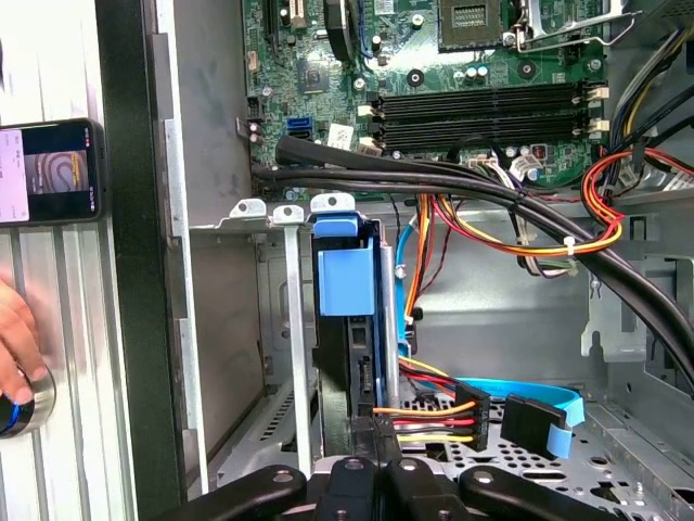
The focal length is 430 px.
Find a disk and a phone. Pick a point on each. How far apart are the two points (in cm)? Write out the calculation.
Disk: pixel (345, 359), depth: about 17.5 cm
Phone: pixel (49, 173), depth: about 33.5 cm
Gap across the image: about 26.0 cm
Depth gap = 33.5 - 17.5 = 16.0 cm
Straight-line distance = sqrt(gap across the image^2 + depth gap^2) = sqrt(26.0^2 + 16.0^2) = 30.5 cm
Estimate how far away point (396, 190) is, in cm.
23.4
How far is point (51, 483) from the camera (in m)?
0.366
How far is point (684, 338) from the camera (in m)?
0.185
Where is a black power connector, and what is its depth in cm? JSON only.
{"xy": [472, 417], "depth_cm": 17.5}
